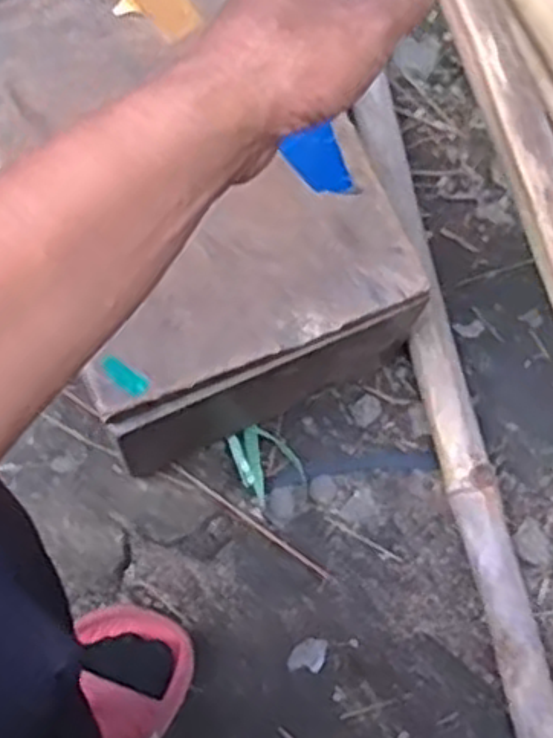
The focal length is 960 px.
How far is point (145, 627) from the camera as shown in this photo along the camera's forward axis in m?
0.73

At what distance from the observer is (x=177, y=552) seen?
0.75m

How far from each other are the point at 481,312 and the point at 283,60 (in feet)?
1.53

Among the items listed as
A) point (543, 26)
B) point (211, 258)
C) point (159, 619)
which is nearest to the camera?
point (211, 258)

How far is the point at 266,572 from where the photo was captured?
756mm

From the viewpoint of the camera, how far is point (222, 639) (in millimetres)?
745

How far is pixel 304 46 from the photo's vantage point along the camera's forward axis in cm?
38.7

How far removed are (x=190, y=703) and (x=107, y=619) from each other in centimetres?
9.4

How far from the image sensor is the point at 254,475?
2.530 feet

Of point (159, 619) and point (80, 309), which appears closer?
point (80, 309)

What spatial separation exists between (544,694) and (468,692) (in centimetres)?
6.5

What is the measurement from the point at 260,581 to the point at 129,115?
48.2 centimetres

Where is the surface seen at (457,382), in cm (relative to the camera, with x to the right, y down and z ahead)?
(14.3, 1.3, 75.6)

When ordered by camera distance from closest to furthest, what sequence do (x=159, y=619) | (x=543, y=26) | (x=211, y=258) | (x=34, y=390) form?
(x=34, y=390)
(x=211, y=258)
(x=159, y=619)
(x=543, y=26)

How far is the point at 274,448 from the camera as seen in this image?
777 mm

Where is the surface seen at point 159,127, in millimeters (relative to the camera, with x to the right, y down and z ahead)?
(-41, -84, 355)

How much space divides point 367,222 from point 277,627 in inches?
12.64

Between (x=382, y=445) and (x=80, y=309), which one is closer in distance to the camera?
(x=80, y=309)

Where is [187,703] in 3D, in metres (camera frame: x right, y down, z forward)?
(-0.071, 0.266, 0.735)

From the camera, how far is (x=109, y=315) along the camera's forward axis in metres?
0.36

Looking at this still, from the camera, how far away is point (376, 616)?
29.39 inches

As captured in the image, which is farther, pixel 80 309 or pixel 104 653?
pixel 104 653

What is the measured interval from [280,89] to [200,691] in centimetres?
51.1
